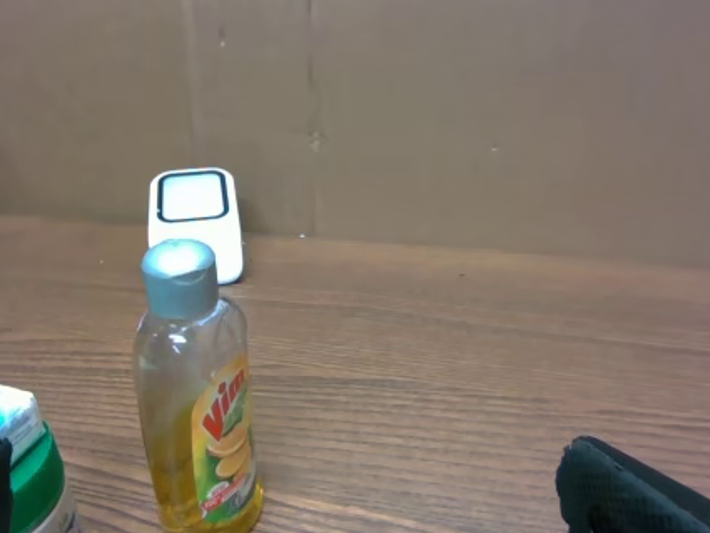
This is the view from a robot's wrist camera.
Kindly provide the distance between the point at <226, 485> and the point at <146, 465>. Answer in centimeters. Answer in a sentence.
It comes to 9.9 cm.
I'm trying to figure out if the point at <371, 304> or the point at <146, 465> is closer to the camera. Which? Answer in a sentence.
The point at <146, 465> is in front.
Which object, the point at <226, 485> or the point at <139, 248>, has more distance to the camera? Answer in a sentence.
The point at <139, 248> is the farther one.
Looking at this photo, what's the depth of the point at <308, 244>? Answer in centimeters. Tell me briefly.
About 63.4 cm from the camera.
I'm wondering how far the point at <139, 248> is from the point at <308, 244>. Answer in centimeters. Tell me briefly.
Straight line: 20.0 cm.
distance camera the point at <81, 92>
Answer in centimeters. Answer in a sentence.
That's 62.9 cm.
